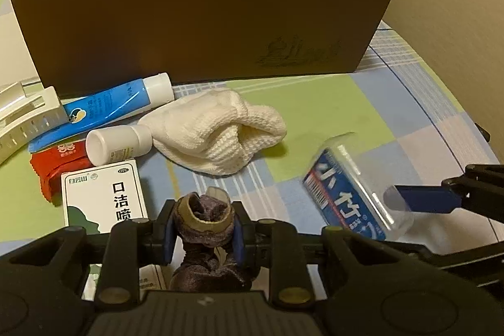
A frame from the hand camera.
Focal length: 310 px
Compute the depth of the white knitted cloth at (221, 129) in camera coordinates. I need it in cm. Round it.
About 21 cm from the camera.

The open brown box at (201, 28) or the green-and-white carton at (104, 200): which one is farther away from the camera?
It's the open brown box.

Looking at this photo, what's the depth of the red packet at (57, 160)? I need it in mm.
About 212 mm from the camera.

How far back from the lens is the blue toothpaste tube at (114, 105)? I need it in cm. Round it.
It's about 26 cm away.

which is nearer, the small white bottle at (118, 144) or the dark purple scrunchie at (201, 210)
The nearer one is the dark purple scrunchie.

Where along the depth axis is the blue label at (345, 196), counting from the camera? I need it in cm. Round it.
About 19 cm.

